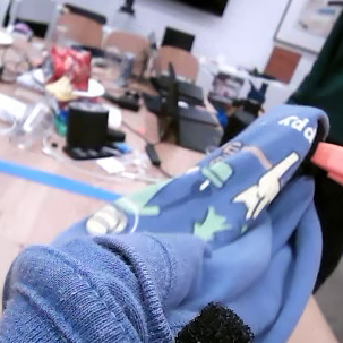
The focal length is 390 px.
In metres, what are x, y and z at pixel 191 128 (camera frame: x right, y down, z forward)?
(0.068, -0.153, 1.394)

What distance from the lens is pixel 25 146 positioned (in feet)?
3.003

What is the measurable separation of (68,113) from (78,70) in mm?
234

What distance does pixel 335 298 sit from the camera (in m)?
1.904

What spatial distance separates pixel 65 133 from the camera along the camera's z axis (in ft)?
3.386

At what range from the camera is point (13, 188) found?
2.476 feet

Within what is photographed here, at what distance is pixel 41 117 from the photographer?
3.156ft

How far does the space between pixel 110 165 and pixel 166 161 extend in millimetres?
193

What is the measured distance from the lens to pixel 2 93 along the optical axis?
3.717 ft

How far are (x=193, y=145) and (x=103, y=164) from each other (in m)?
0.392

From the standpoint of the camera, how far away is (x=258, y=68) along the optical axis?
11.373 ft

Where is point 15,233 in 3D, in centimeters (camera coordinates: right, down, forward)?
(-26.2, 10.4, 64.2)

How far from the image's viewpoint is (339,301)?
1.892m

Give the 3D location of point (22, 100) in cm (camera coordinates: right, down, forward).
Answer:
(-43.3, -20.6, 112.2)

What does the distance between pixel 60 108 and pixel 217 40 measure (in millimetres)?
2621

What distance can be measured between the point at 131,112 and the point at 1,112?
48.2 cm

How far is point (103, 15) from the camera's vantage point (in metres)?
3.320

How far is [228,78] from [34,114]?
8.821ft
